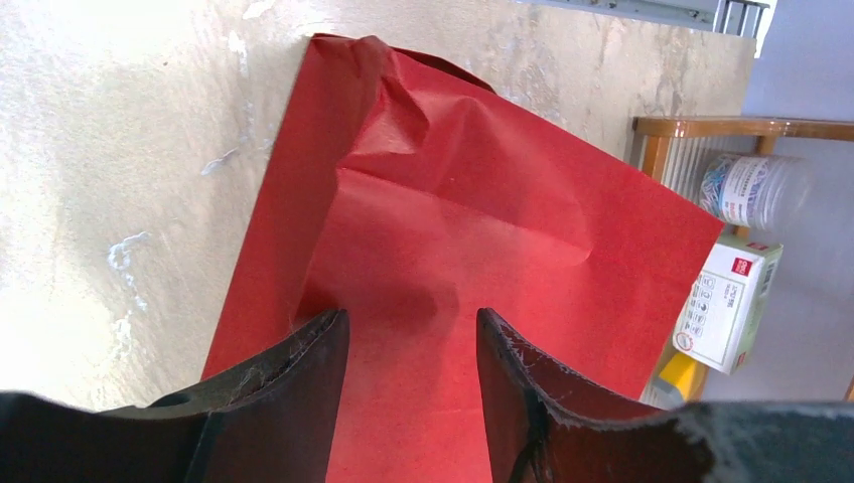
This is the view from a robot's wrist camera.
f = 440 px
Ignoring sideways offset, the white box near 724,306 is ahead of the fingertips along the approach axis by 4.8 in.
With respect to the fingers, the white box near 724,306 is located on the right.
